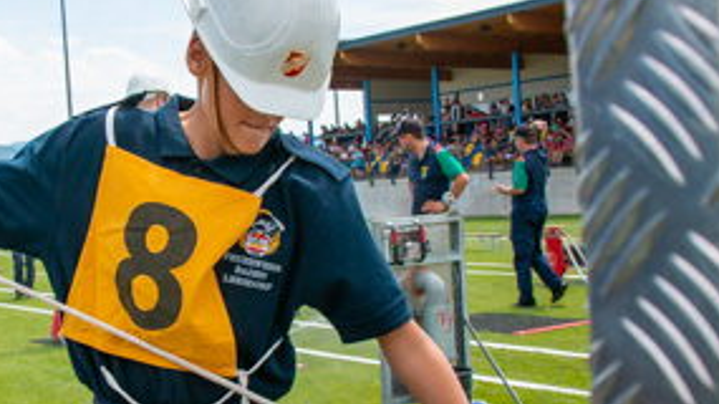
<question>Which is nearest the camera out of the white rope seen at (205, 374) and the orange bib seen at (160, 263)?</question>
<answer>The white rope</answer>
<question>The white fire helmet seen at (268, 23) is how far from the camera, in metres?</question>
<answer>1.745 m</answer>
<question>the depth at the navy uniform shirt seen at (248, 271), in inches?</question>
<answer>69.0 in</answer>
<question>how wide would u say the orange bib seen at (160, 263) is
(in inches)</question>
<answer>11.8 in</answer>
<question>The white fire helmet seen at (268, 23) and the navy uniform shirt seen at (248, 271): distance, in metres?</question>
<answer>0.369 m</answer>
